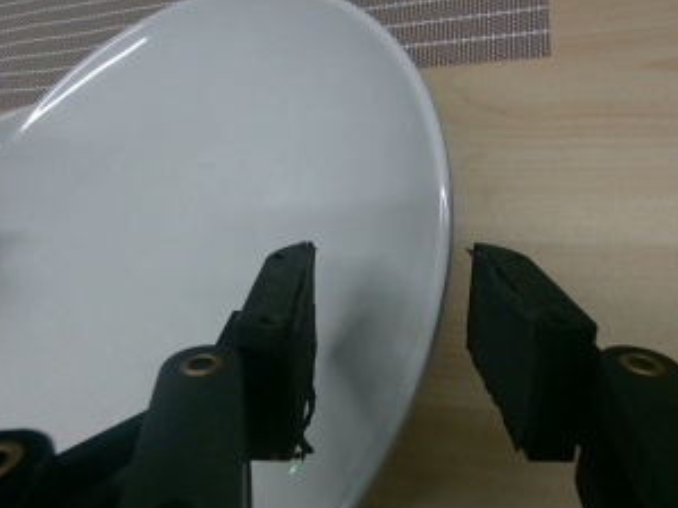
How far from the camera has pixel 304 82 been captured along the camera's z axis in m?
0.14

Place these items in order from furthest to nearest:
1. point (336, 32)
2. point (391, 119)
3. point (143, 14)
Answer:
1. point (143, 14)
2. point (336, 32)
3. point (391, 119)

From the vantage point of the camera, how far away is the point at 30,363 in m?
0.16

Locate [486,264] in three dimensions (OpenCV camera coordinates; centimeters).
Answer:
(2.6, 0.2, 8.7)

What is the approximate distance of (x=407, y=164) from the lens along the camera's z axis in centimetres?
10.2

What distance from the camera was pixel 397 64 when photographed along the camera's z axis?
113 mm

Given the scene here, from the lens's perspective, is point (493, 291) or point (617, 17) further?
point (617, 17)

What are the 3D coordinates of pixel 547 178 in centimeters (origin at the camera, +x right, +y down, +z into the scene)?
(6.9, -2.5, 16.1)

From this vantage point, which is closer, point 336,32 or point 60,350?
point 336,32

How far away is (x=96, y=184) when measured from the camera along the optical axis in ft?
0.58

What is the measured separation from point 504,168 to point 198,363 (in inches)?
5.22

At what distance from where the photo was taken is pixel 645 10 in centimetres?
17.6

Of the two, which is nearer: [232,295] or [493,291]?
[493,291]

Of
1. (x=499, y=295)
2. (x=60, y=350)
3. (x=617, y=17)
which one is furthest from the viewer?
(x=617, y=17)

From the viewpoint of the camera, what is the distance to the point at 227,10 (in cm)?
16.2

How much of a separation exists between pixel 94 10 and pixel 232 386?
300mm

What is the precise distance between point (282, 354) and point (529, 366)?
0.04 metres

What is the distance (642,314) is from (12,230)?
0.690 ft

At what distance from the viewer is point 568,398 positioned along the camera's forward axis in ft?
0.23

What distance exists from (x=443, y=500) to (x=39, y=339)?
0.445ft

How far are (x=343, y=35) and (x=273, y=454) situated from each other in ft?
0.34

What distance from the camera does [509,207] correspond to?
0.16 m

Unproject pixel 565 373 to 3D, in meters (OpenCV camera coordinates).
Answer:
(0.033, 0.017, 0.070)
